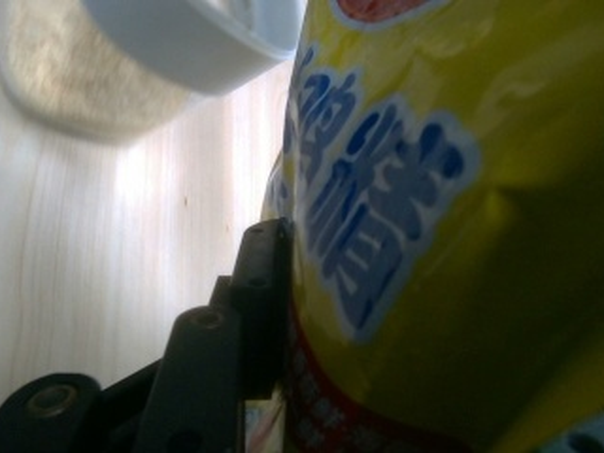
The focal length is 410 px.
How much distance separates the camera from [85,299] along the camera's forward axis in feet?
0.589

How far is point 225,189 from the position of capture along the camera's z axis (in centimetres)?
26.7

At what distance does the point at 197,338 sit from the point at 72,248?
136 mm

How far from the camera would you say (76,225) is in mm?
180

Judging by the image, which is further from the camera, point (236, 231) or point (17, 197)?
point (236, 231)

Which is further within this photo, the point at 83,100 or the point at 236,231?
the point at 236,231

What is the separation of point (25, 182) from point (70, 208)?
0.021 m

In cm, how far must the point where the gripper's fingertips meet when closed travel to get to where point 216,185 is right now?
16.2

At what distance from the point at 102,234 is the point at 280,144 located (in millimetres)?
172

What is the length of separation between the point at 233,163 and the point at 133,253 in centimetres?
10.1

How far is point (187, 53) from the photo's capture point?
0.134 m

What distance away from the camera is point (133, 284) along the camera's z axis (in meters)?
0.200

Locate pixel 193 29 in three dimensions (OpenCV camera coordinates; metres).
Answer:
(-0.033, -0.060, 0.123)

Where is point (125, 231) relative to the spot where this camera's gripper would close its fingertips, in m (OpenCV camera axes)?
(-0.092, -0.004, 0.088)

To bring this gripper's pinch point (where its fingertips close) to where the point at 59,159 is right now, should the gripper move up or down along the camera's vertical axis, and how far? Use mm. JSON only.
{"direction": "up", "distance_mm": 36}

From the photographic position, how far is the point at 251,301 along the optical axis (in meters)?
0.084

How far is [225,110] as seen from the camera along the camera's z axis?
10.92 inches

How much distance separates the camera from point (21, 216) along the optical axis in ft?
0.528

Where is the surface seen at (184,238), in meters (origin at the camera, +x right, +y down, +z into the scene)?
(-0.067, 0.007, 0.232)

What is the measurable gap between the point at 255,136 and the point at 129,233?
0.434 feet

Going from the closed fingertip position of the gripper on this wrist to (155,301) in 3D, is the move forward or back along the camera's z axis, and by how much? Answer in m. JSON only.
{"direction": "forward", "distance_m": 0.098}

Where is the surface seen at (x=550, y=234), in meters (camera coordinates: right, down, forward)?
(0.027, 0.001, 0.045)

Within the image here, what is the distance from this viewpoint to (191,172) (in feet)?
0.797

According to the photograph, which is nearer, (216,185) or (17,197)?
(17,197)
